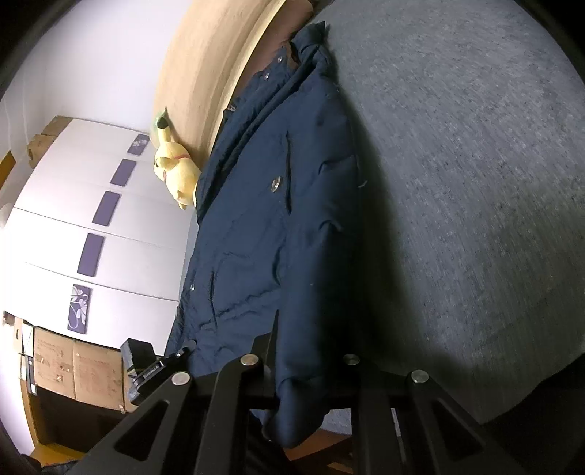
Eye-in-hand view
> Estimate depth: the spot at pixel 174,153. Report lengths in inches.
28.6 in
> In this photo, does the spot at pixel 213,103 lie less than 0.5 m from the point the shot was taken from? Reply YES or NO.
NO
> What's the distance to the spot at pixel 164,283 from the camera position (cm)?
150.7 cm
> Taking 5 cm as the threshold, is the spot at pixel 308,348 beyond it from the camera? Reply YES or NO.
YES
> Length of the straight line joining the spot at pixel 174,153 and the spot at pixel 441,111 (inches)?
35.6 in
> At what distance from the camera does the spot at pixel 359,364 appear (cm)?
7.6 cm
